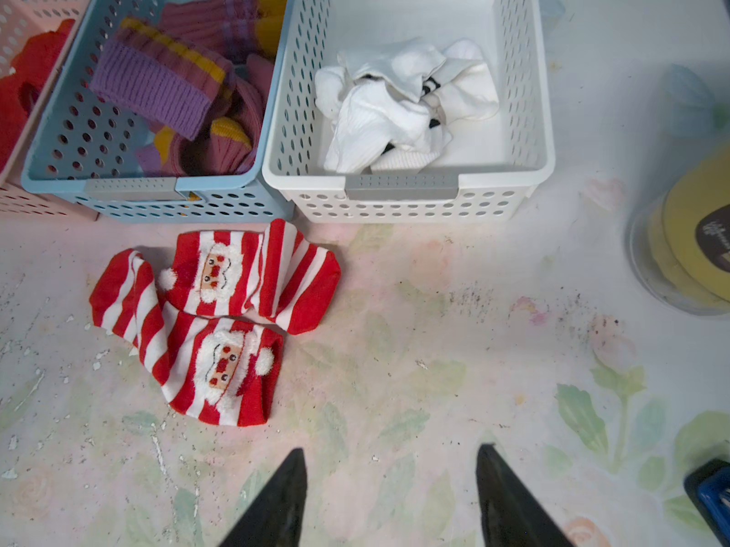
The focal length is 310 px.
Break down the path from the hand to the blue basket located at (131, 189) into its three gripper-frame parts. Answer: Shift 20.1 centimeters left, 4.2 centimeters up and 18.3 centimeters forward.
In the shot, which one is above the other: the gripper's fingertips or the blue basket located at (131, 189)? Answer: The blue basket located at (131, 189) appears above the gripper's fingertips in the shot.
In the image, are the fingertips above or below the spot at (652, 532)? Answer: The fingertips appear above the spot at (652, 532) in the image.
